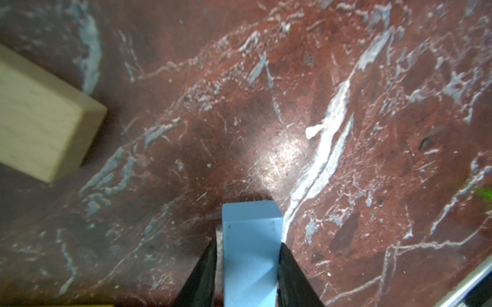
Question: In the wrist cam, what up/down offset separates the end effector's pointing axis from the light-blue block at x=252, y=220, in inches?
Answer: up 1

